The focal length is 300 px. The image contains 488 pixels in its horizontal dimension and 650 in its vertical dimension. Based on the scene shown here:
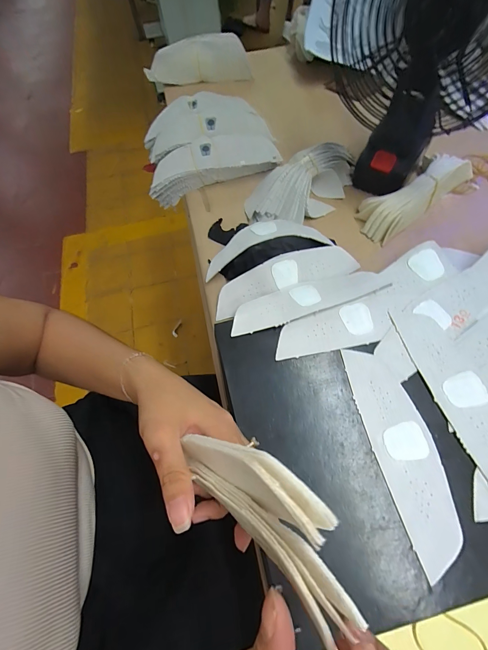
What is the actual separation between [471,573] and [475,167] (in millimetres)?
535

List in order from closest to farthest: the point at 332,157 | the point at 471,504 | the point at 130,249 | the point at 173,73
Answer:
the point at 471,504 → the point at 332,157 → the point at 173,73 → the point at 130,249

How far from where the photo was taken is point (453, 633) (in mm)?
245

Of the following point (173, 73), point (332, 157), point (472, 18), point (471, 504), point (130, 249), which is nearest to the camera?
point (471, 504)

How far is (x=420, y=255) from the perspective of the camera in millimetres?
368

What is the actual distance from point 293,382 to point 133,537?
0.257 metres

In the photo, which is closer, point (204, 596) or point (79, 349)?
point (79, 349)

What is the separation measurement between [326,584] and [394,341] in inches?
10.22

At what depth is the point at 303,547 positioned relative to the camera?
0.445ft

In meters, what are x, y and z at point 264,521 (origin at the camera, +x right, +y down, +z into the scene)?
(0.010, 0.098, 0.149)

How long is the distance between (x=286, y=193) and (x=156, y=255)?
3.457ft

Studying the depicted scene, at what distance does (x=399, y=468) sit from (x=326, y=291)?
0.657 feet

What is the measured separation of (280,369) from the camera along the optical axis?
0.331 m

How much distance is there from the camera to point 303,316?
352 millimetres

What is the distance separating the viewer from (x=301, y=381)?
1.056ft

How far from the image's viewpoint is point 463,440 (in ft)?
0.929

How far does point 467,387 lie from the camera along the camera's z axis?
0.301 metres

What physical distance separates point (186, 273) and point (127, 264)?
334 mm

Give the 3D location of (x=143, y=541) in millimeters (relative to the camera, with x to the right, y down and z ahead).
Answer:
(-116, 250, 346)

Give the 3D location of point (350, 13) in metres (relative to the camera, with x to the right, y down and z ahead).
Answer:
(0.187, -0.544, 0.521)

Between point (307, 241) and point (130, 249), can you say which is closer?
point (307, 241)

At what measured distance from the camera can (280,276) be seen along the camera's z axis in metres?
0.385

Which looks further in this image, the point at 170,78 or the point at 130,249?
the point at 130,249
